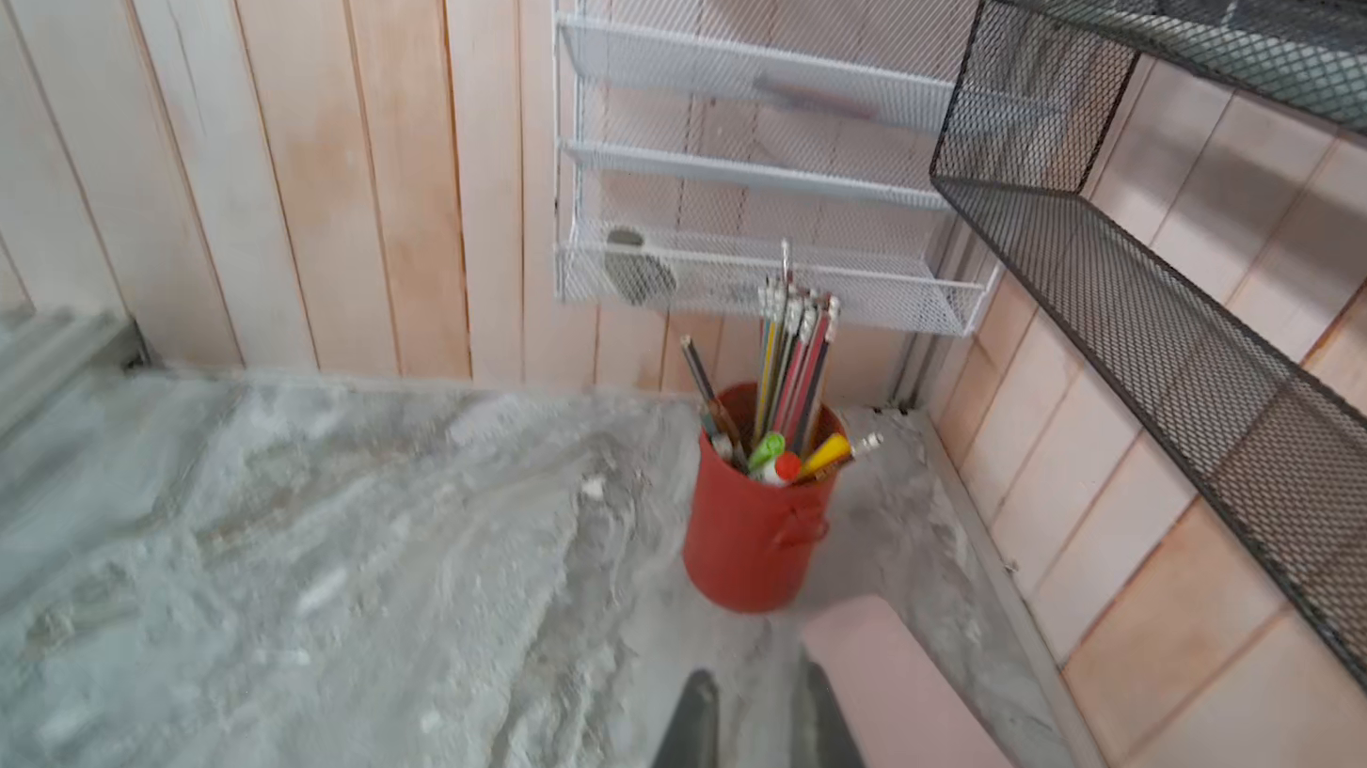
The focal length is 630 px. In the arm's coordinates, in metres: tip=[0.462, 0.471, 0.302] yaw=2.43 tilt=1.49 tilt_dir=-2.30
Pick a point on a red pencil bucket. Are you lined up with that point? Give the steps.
Red pencil bucket: at (756, 527)
Going straight down, the gripper lands: below the image
Offset right in the image ≈ 0.029 m
Offset up in the image ≈ 0.220 m
Image right, in the arm's axes = (cos(yaw), sin(yaw)) = (cos(2.43), sin(2.43)) = (-0.757, 0.653)
Image up, in the arm's axes = (-sin(yaw), cos(yaw)) = (-0.653, -0.757)
Move = offset right * image right + offset up * image up = 0.029 * (-0.757, 0.653) + 0.220 * (-0.653, -0.757) = (-0.166, -0.148) m
Target = tip + move = (0.462, 0.471) + (-0.166, -0.148) = (0.296, 0.323) m
Distance to move = sqrt((-0.166)^2 + (-0.148)^2) = 0.222 m
Lined up (within 0.02 m)? 0.222 >= 0.02, so no
